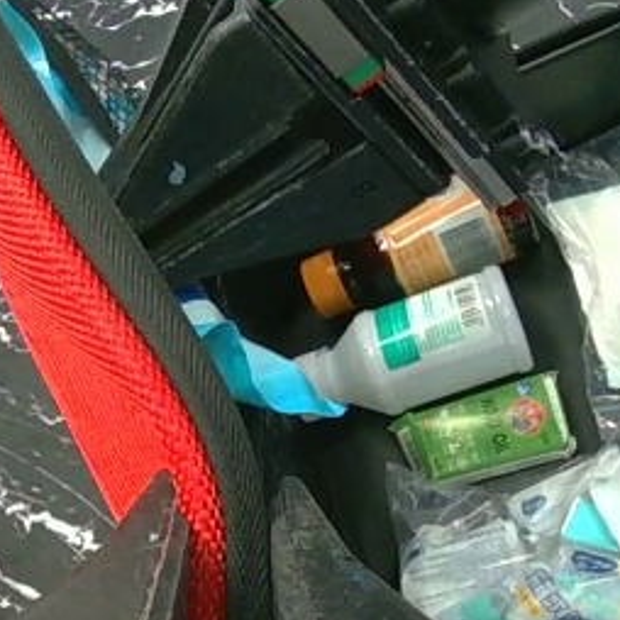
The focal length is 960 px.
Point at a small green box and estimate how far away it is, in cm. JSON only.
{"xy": [506, 428], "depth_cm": 38.2}
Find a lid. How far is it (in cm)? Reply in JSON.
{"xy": [323, 281], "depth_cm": 42.2}
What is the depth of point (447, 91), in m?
0.186
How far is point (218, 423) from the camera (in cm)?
12.3
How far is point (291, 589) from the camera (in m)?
0.098
